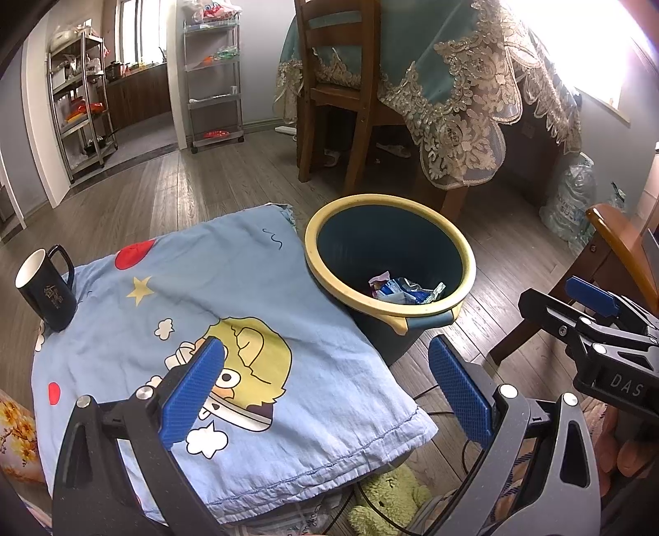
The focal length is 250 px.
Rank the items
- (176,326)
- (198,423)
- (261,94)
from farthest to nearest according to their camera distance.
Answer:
1. (261,94)
2. (176,326)
3. (198,423)

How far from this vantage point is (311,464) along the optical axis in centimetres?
18.0

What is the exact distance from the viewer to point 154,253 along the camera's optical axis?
35.2 cm

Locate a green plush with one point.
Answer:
(391, 498)

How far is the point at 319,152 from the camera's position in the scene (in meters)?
1.019

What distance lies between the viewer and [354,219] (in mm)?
448

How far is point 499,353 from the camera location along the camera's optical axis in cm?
47.5

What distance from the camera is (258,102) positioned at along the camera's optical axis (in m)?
1.438

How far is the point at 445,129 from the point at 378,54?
0.940ft

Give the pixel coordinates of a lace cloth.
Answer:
(461, 83)

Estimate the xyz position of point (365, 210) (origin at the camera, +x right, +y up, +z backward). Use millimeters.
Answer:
(69, 107, -446)

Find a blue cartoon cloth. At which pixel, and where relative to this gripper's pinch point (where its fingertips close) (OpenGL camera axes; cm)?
(214, 330), offset (-13.5, -3.8, -15.0)

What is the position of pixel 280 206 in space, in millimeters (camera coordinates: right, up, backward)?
(-97, 134, -519)

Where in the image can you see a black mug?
[47, 284]

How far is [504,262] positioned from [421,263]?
20.90 inches

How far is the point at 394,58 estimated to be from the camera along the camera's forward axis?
429mm

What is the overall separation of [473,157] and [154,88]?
348.4cm

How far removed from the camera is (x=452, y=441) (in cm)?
37.4

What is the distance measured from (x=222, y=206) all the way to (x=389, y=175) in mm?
764

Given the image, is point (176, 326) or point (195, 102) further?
point (195, 102)

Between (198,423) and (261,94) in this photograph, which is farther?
(261,94)
